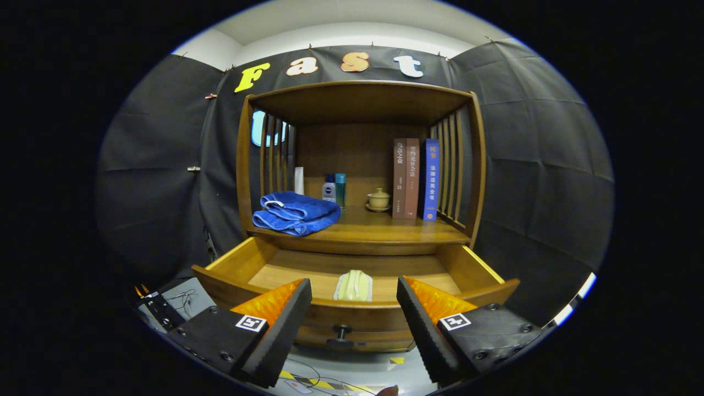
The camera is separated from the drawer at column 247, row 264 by 0.34 m.
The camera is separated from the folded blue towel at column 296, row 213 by 0.41 m.
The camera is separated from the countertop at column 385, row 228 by 0.44 m.
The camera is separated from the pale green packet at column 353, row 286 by 0.32 m.
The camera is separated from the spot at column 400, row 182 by 0.51 m.
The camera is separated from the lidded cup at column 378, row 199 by 0.59 m.
